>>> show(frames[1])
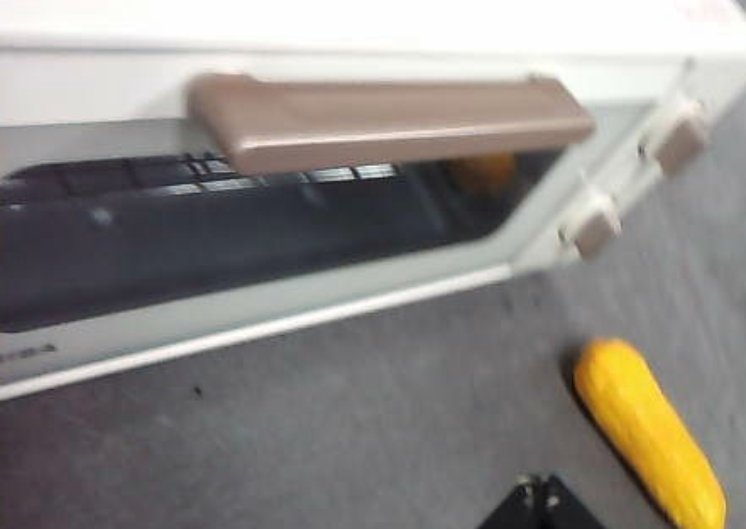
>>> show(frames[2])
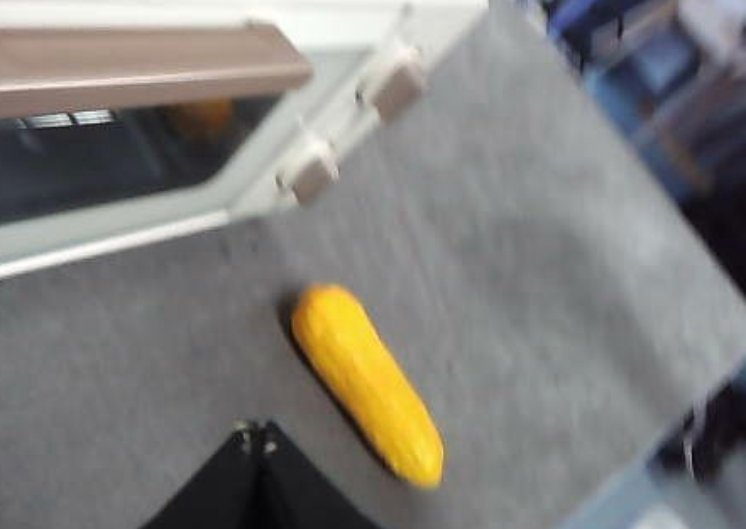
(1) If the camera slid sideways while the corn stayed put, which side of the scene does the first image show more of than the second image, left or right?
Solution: Left.
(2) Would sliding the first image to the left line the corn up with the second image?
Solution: Yes.
